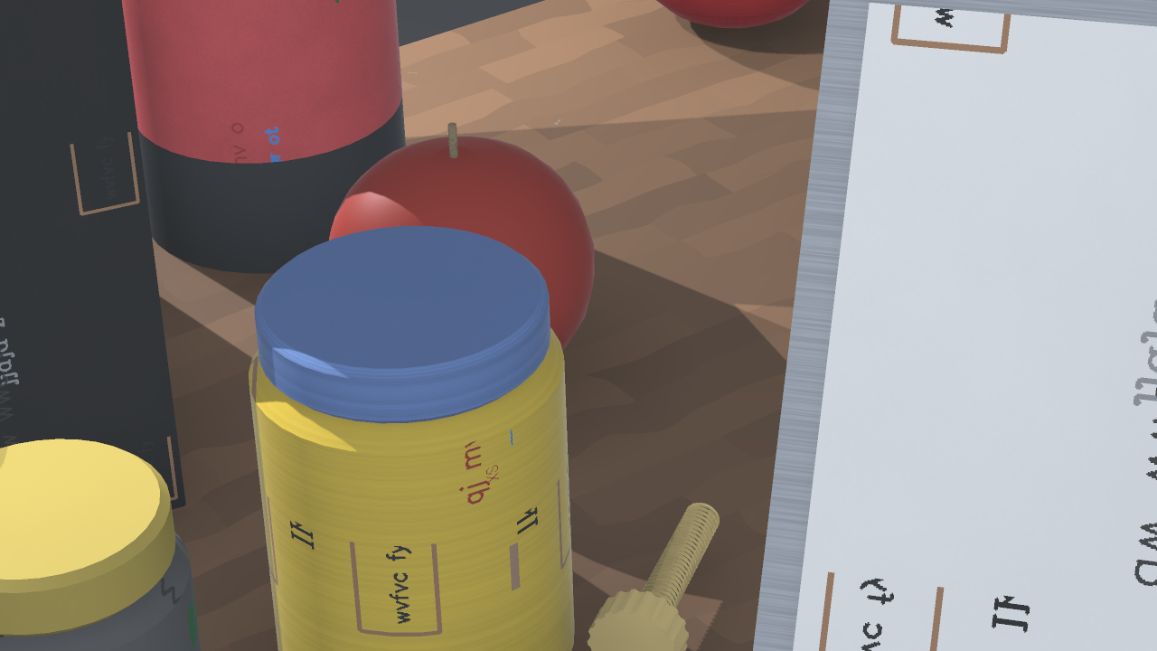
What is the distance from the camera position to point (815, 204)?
61.5 cm

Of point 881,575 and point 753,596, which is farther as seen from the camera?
point 753,596

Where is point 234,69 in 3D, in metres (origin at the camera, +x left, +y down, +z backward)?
(0.106, -0.079, -0.844)

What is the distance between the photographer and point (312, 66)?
848 mm

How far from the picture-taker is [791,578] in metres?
0.612

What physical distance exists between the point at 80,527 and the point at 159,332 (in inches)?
6.07

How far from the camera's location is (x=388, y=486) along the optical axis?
0.637 m

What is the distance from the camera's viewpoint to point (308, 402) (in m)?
0.637

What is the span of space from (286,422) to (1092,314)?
0.615 ft

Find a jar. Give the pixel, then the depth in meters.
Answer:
(413, 447), 0.633 meters

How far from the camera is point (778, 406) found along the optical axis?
806 mm

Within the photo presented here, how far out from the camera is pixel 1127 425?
59.6cm

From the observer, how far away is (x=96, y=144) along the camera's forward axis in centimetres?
70.6

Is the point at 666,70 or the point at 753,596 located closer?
the point at 753,596

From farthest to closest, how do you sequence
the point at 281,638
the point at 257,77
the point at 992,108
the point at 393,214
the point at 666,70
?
the point at 666,70 → the point at 257,77 → the point at 393,214 → the point at 281,638 → the point at 992,108

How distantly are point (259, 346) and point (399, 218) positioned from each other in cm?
13.4

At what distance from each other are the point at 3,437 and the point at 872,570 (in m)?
0.256

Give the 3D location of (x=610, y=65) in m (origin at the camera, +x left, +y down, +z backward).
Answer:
(-0.012, -0.095, -1.003)
